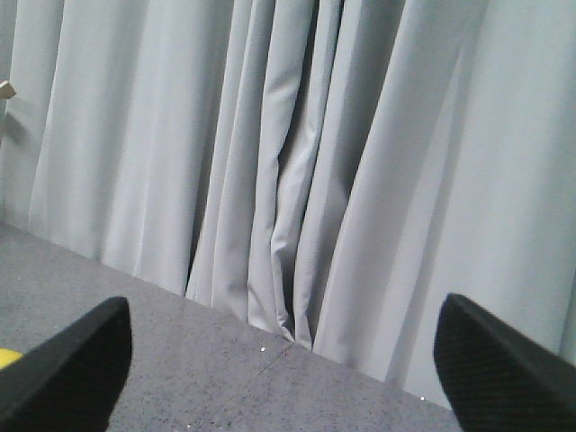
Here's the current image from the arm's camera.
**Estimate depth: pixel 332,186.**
approx. 578 millimeters

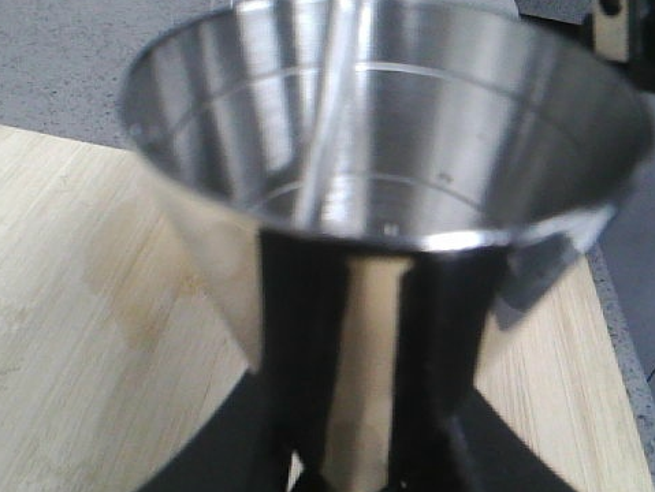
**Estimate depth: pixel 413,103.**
approx. 121 millimeters

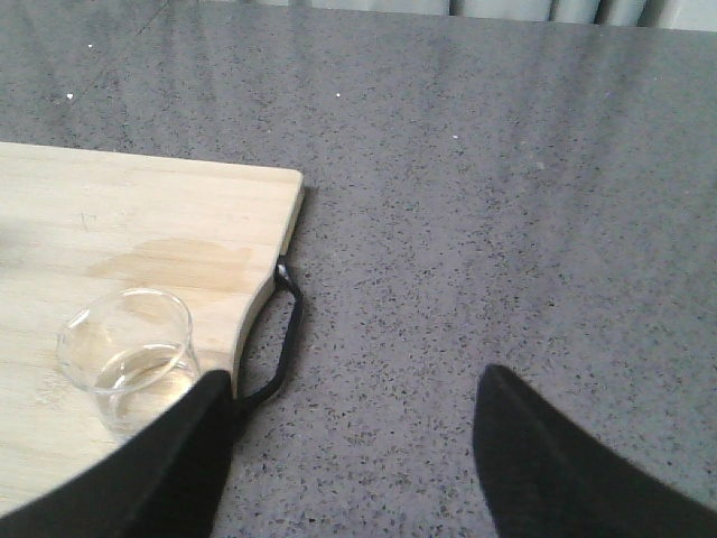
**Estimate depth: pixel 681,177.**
approx. 419 millimeters

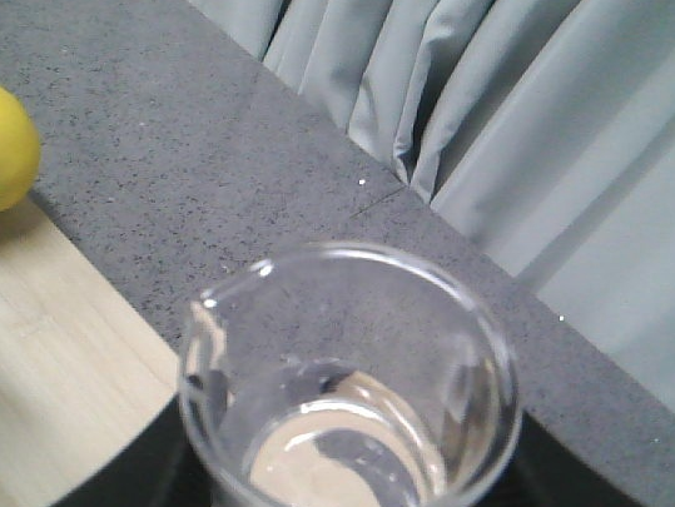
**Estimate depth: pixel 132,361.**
approx. 300 millimeters

